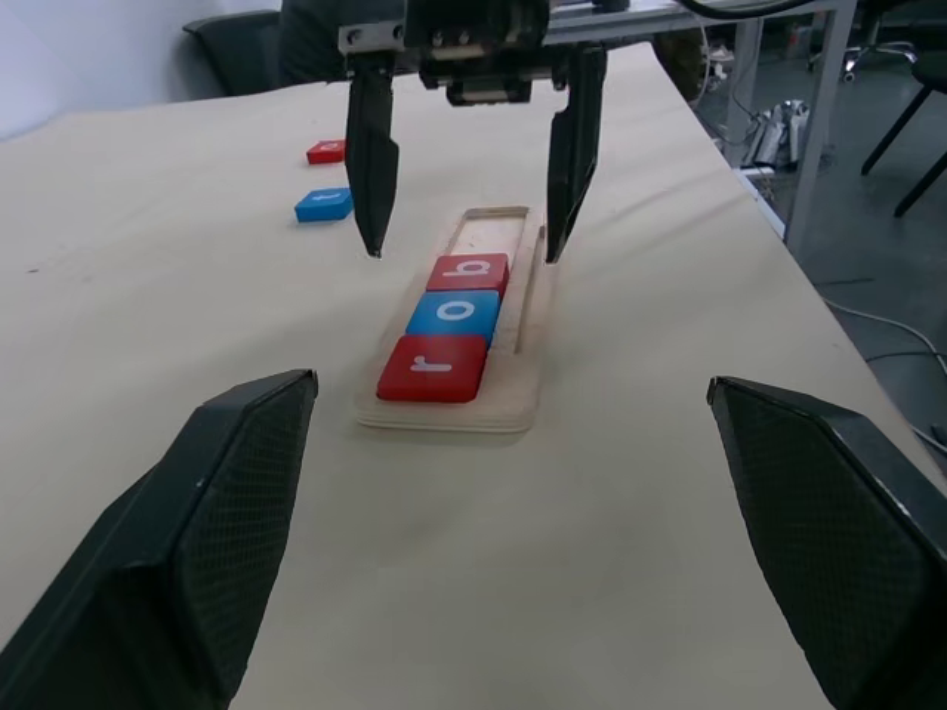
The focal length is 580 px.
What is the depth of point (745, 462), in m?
0.09
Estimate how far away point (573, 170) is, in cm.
19.9
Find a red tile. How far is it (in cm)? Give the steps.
Pixel: (432, 369)
Edge pixels: (385, 369), (481, 369)
Apparent span = 481 - 385 = 96 px
Real span ≈ 3.6 cm
Distance from the camera = focal length × real span / apparent span = 580 × 3.6 / 96 = 21.8 cm
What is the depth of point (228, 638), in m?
0.07
